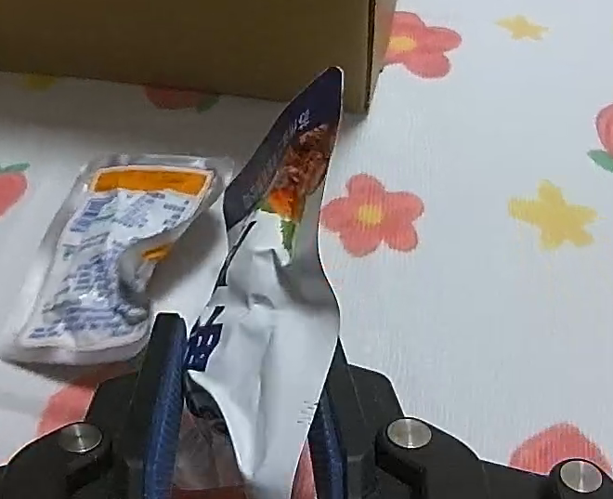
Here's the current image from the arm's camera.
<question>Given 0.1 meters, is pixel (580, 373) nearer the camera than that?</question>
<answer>No.</answer>
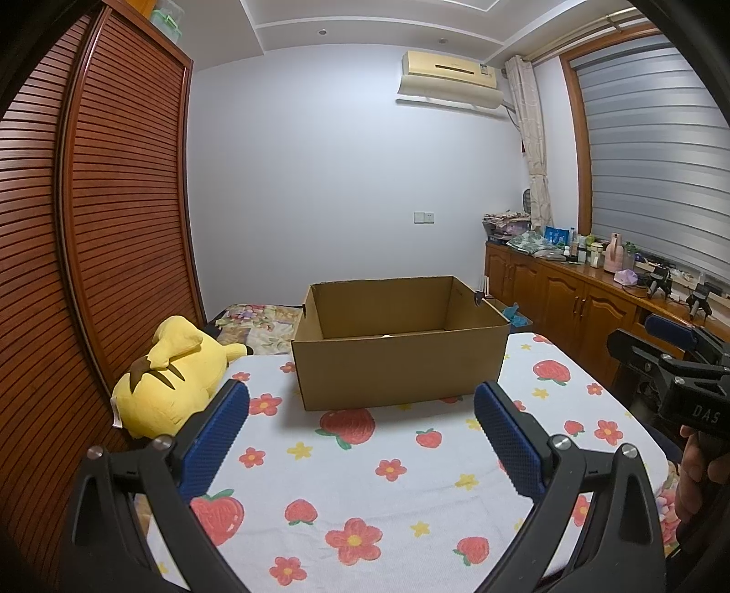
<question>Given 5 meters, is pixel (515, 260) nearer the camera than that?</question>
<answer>Yes.</answer>
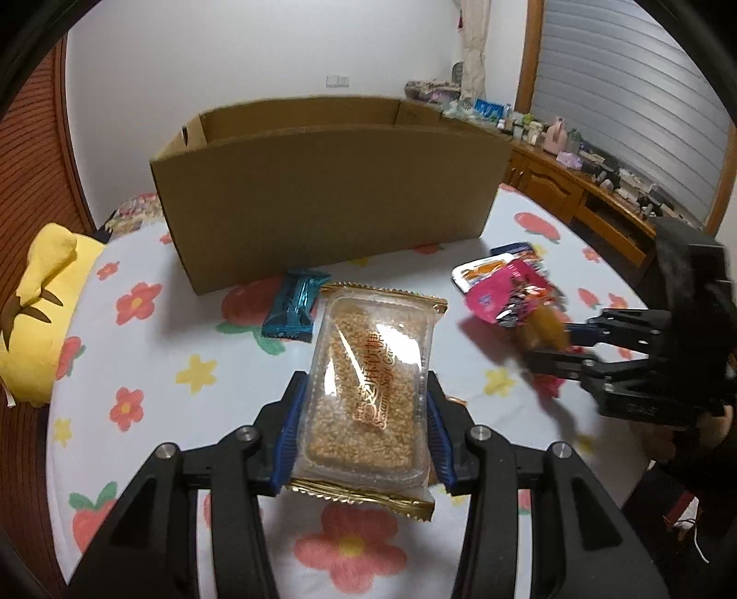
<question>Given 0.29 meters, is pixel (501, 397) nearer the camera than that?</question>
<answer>Yes.</answer>
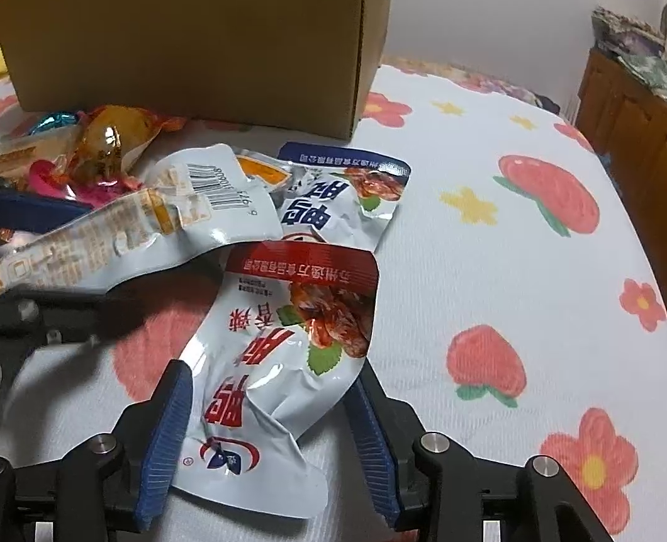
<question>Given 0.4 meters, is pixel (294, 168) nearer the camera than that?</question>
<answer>Yes.</answer>
